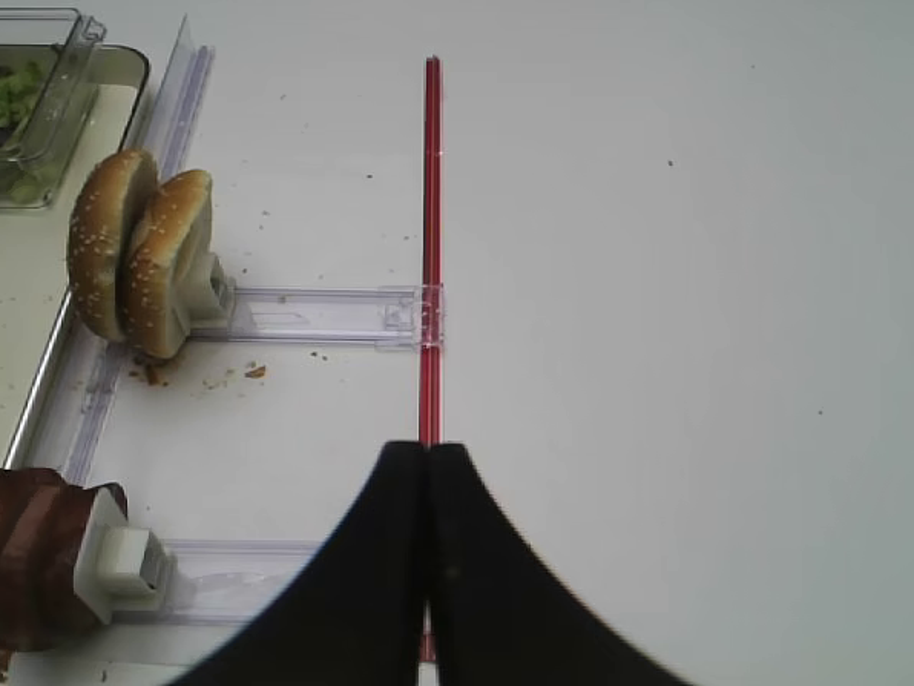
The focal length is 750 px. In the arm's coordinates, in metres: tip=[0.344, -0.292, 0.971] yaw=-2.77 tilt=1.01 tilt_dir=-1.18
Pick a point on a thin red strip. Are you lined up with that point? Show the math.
Thin red strip: at (431, 226)
Where the gripper would land if lowered straight down: (436, 682)
Offset right in the image ≈ 0.000 m
Offset up in the image ≈ 0.236 m
Image right, in the arm's axes = (cos(yaw), sin(yaw)) = (cos(-2.77), sin(-2.77)) = (-0.932, -0.363)
Image up, in the arm's axes = (-sin(yaw), cos(yaw)) = (0.363, -0.932)
Move = offset right × image right + offset up × image up = 0.000 × (-0.932, -0.363) + 0.236 × (0.363, -0.932) = (0.086, -0.220) m
Target = tip + move = (0.344, -0.292) + (0.086, -0.220) = (0.430, -0.512) m
Length of the move = √(0.086² + (-0.220)²) = 0.236 m
Lined up (within 0.02 m)? 0.236 ≥ 0.02, so no
